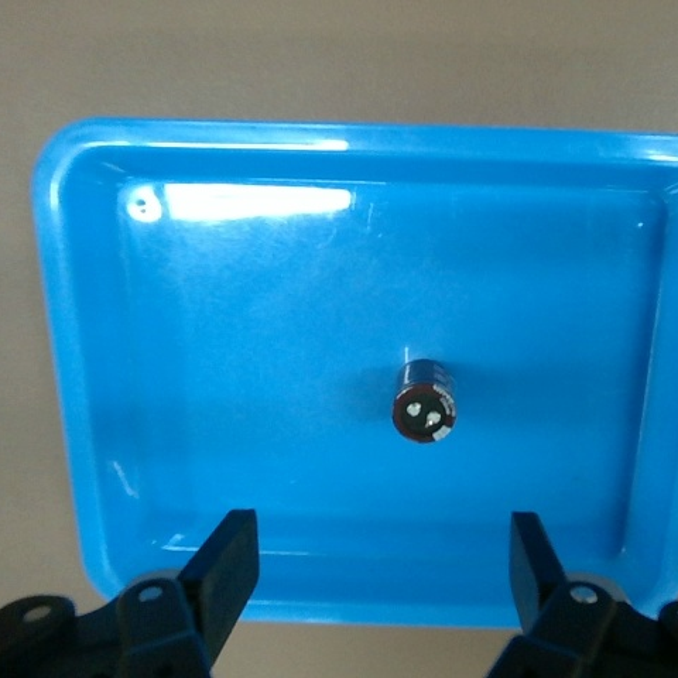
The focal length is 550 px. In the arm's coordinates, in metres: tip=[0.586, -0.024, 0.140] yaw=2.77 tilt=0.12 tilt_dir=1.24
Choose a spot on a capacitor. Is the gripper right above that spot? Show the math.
Capacitor: pixel (423, 403)
Where the gripper would land: (394, 433)
Gap right in the picture ≈ 0.015 m
Gap up in the picture ≈ 0.014 m
Picture right, in the arm's axes = (cos(yaw), sin(yaw)) = (cos(2.77), sin(2.77)) = (-0.932, 0.363)
Picture up, in the arm's axes = (-sin(yaw), cos(yaw)) = (-0.363, -0.932)
Move = gap right × picture right + gap up × picture up = 0.015 × (-0.932, 0.363) + 0.014 × (-0.363, -0.932) = (-0.019, -0.008) m
Target = tip + move = (0.586, -0.024) + (-0.019, -0.008) = (0.567, -0.032) m
Distance to move = √((-0.019)² + (-0.008)²) = 0.021 m
Lined up (within 0.02 m)? 0.021 ≥ 0.02, so no
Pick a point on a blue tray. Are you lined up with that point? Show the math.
Blue tray: pixel (247, 274)
Where the gripper would land: (394, 433)
Gap right in the picture ≈ -0.076 m
Gap up in the picture ≈ 0.073 m
Picture right, in the arm's axes = (cos(yaw), sin(yaw)) = (cos(2.77), sin(2.77)) = (-0.932, 0.363)
Picture up, in the arm's axes = (-sin(yaw), cos(yaw)) = (-0.363, -0.932)
Move = gap right × picture right + gap up × picture up = -0.076 × (-0.932, 0.363) + 0.073 × (-0.363, -0.932) = (0.044, -0.096) m
Target = tip + move = (0.586, -0.024) + (0.044, -0.096) = (0.630, -0.120) m
Distance to move = √(0.044² + (-0.096)²) = 0.106 m
Lined up (within 0.02 m)? 0.106 ≥ 0.02, so no
